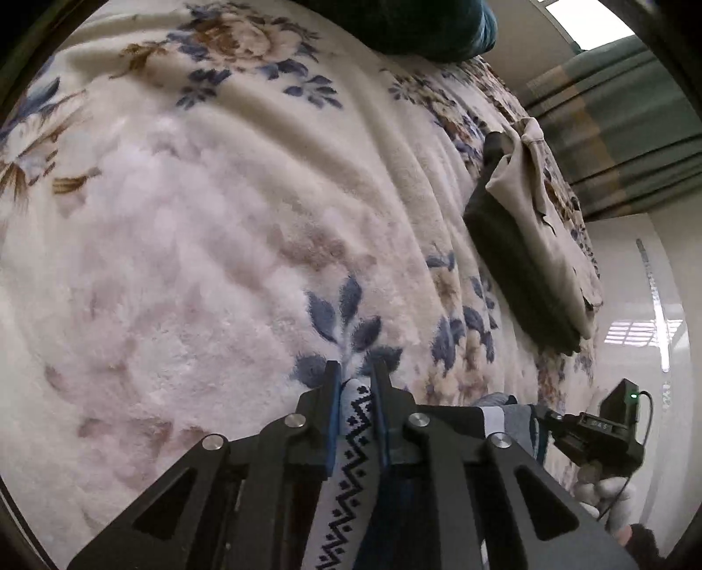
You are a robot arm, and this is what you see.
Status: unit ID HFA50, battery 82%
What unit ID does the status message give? HFA50
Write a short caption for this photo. Gripper working over a floral blanket
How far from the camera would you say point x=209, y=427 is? Close to 10.3 centimetres.
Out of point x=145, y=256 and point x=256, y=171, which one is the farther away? It's point x=256, y=171.
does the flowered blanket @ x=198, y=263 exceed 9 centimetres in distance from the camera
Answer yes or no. Yes
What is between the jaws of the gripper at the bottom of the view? White fabric with a black zigzag pattern
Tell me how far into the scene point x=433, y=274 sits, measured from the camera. Estimated at 21.6 centimetres.
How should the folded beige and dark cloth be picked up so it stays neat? Support it from underneath and lift it slowly so the folds don't come apart.
